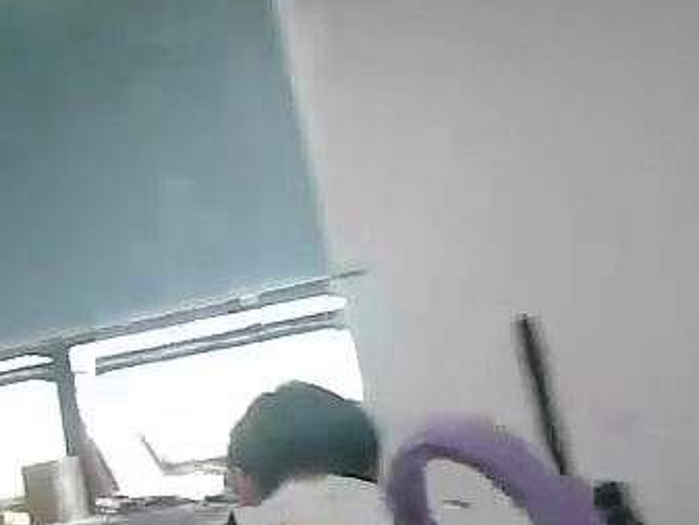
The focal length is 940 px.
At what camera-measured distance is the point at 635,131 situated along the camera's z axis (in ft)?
5.02

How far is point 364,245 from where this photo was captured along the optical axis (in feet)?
5.49

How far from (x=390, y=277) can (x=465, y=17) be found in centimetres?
46.8

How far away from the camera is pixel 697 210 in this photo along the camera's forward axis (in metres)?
1.49

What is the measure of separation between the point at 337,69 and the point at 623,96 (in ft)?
1.65

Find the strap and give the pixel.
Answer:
(536, 505)

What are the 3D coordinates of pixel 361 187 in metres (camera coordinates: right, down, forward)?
(0.022, -0.134, 1.682)

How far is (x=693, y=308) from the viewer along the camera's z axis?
147.5 cm

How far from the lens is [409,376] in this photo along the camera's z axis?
1639mm

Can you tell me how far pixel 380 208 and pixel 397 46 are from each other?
29.1 cm

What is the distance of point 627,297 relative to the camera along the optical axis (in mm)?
1512

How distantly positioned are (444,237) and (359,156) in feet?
0.71

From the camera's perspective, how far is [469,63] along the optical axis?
1.64m

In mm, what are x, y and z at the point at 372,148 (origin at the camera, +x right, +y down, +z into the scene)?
(40, -204, 1684)

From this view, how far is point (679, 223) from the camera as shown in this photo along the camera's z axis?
1.50 m
